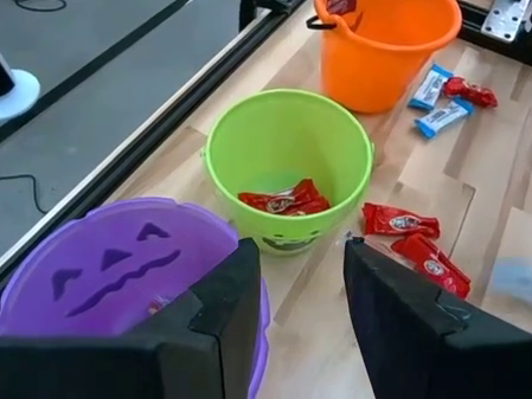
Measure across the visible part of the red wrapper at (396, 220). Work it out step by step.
Real size ≈ 7.9 cm
Edges: (364, 218), (438, 223)
Size in the image = √((438 − 364)² + (223 − 218)²) = 74 px
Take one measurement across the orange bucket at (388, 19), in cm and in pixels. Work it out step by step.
Real size ≈ 13.5 cm
Edges: (322, 43), (448, 43)
Size in the image = 448 − 322 = 126 px
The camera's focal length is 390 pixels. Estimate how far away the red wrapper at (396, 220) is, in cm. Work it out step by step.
Distance = focal length × real size / size in the image = 390 × 7.9 / 74 = 41.6 cm
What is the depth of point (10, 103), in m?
1.565
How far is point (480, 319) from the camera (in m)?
0.063
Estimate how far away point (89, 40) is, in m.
1.839
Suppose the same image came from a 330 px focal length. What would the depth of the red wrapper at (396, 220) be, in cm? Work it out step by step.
Distance = focal length × real size / size in the image = 330 × 7.9 / 74 = 35.2 cm
